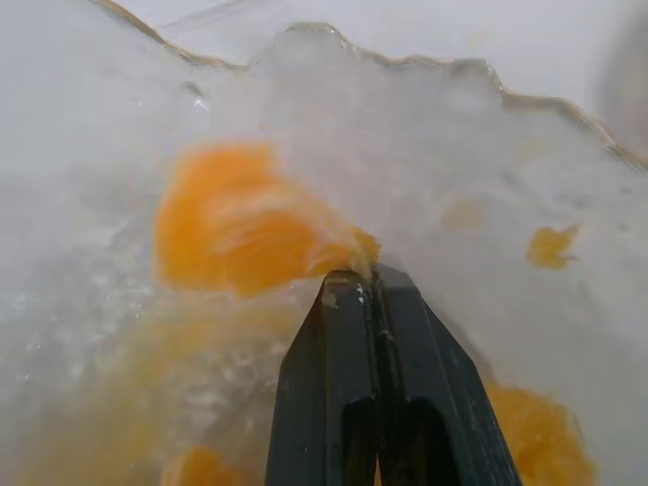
### Is distance camera to point (99, 314) smaller than 70 millimeters?
no

### Point (231, 34) and point (369, 253): which one is nearer to the camera?
I'd say point (369, 253).

### Estimate the distance between the camera and point (386, 327). I need it in mm. No need to be exact.
Depth: 71 millimeters.

